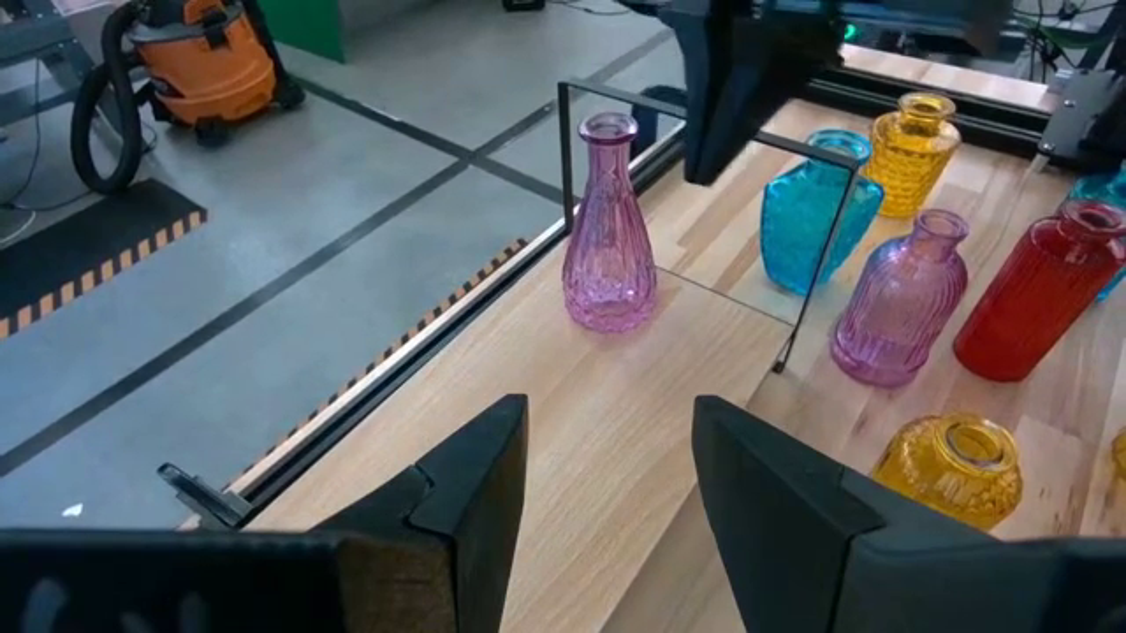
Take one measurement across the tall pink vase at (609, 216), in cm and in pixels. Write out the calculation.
Physical size ≈ 15.0 cm
Opposite edges: (609, 113), (609, 333)
Size in pixels = 333 − 113 = 220 px
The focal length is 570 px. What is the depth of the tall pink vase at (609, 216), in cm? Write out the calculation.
Depth = focal length × physical size / size in pixels = 570 × 15.0 / 220 = 38.9 cm
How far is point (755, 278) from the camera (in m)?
0.50
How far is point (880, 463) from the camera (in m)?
0.33
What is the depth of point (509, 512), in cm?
8.6
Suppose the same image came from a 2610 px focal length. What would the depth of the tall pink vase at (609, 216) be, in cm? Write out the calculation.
Depth = focal length × physical size / size in pixels = 2610 × 15.0 / 220 = 178.0 cm
